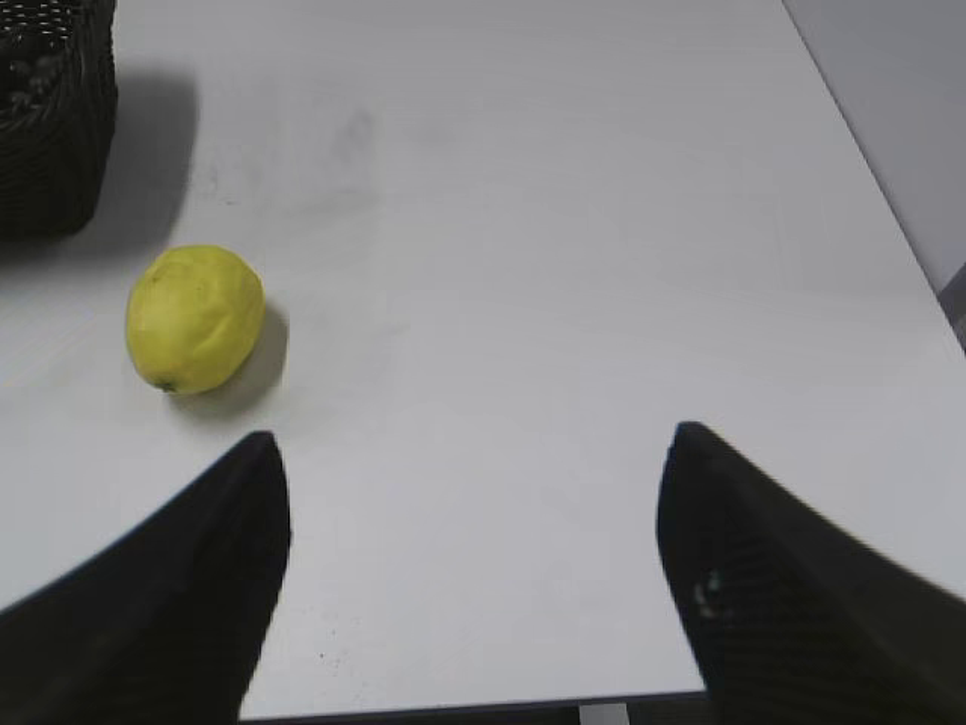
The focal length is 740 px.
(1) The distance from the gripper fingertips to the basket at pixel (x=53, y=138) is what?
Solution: 14 inches
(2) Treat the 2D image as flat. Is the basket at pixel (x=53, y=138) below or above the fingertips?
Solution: above
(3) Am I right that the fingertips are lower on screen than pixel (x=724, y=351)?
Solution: yes
